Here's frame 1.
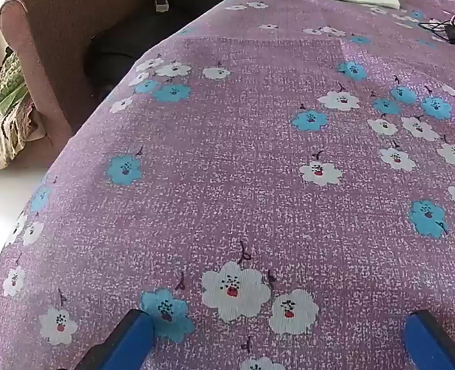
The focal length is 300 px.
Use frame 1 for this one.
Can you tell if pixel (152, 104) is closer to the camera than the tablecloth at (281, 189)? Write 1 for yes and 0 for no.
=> 0
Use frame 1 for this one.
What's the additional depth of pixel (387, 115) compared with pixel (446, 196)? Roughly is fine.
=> 48 millimeters.
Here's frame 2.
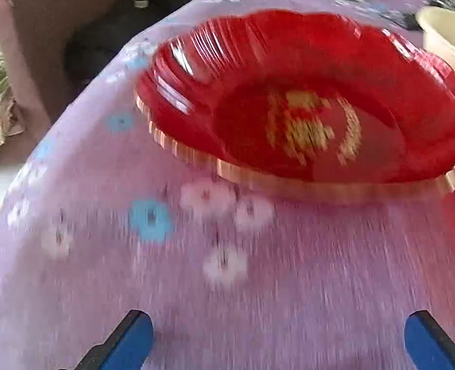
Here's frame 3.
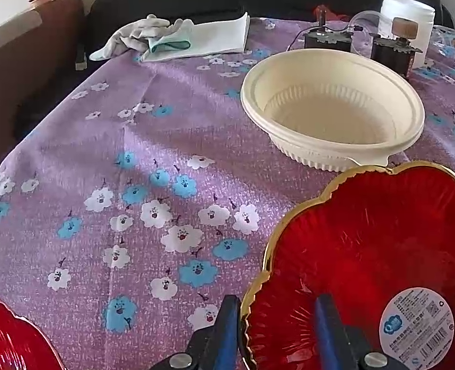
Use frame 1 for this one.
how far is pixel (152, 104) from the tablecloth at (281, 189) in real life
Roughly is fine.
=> 117 millimeters.
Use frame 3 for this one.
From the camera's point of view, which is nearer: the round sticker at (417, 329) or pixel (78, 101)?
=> The round sticker at (417, 329).
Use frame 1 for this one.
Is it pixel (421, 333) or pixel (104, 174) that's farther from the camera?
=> Pixel (104, 174).
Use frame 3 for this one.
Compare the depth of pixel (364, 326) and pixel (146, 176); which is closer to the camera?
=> Pixel (364, 326).
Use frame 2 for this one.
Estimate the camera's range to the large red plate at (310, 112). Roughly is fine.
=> 199 millimeters.
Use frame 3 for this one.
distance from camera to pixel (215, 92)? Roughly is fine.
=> 337 millimeters.
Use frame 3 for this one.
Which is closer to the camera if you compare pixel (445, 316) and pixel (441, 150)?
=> Pixel (445, 316).
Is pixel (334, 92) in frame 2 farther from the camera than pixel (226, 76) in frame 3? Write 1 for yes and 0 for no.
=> 0
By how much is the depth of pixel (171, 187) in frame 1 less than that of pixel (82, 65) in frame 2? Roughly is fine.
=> 958 millimeters.
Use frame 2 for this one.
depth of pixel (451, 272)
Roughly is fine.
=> 114 millimeters.
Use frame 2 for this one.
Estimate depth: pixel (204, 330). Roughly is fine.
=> 112 millimeters.
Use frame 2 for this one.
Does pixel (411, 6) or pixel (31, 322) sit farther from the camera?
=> Pixel (411, 6).
